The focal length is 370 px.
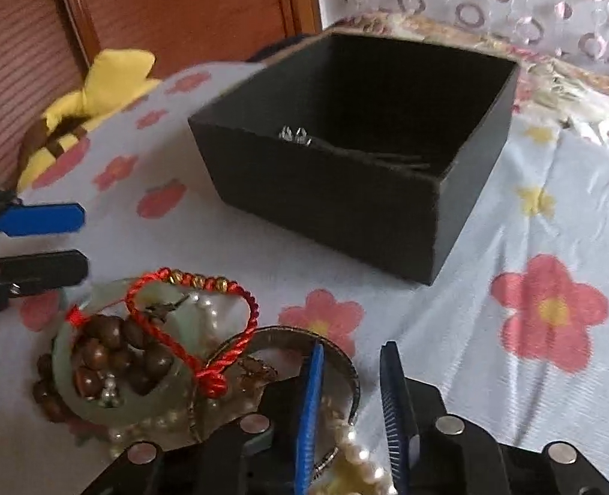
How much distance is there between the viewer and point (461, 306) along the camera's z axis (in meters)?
0.138

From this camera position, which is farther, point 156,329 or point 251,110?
point 251,110

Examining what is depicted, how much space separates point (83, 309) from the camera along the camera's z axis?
0.149 meters

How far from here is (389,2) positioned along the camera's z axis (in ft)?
5.579

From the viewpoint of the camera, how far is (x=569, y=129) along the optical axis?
62.6 cm

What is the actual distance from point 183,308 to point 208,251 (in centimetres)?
4.5

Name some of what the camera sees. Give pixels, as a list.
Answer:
- metal bangle (335, 362)
- green jade bangle (137, 404)
- red cord bracelet (210, 331)

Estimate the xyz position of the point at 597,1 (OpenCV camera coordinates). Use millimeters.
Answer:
(1288, -1182, 1005)

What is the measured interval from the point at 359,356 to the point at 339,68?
0.618 ft

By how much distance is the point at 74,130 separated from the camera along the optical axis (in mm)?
581

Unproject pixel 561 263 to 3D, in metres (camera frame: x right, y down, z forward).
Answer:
(0.117, 0.006, 0.139)

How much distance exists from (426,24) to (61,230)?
128.5 centimetres

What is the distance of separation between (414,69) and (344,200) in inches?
4.84

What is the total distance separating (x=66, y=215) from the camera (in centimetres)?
18.7

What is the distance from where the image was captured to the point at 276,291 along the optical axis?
0.161m

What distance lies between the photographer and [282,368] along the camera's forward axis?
0.135 metres

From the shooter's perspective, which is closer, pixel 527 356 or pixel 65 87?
pixel 527 356
